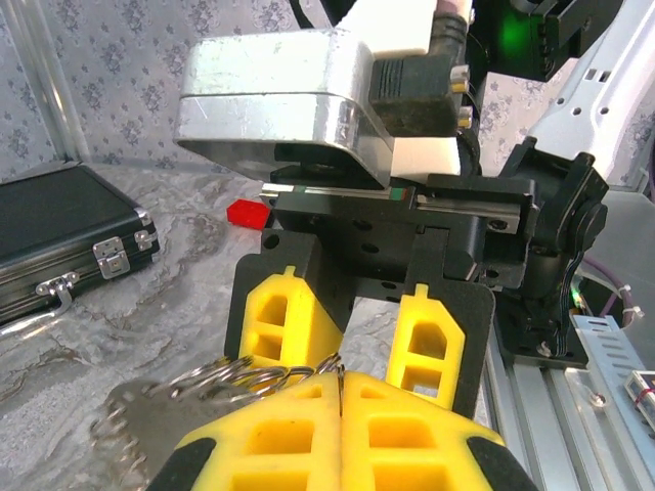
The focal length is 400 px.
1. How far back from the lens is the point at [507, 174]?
0.342 m
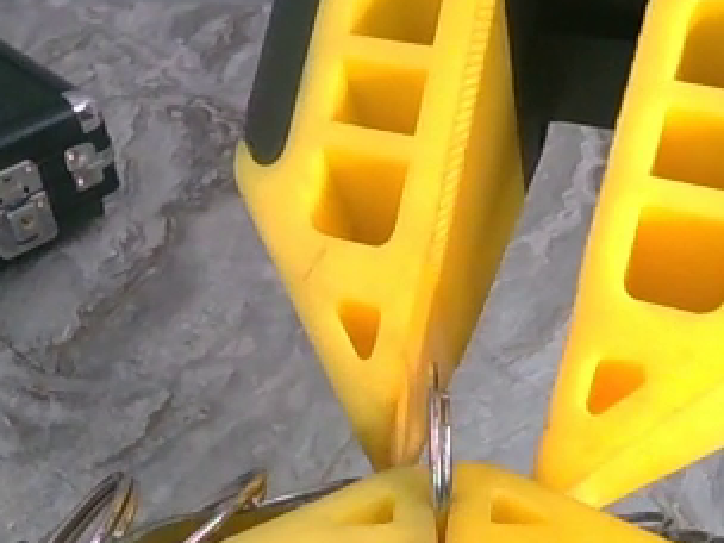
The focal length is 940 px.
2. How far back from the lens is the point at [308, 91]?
0.108 m
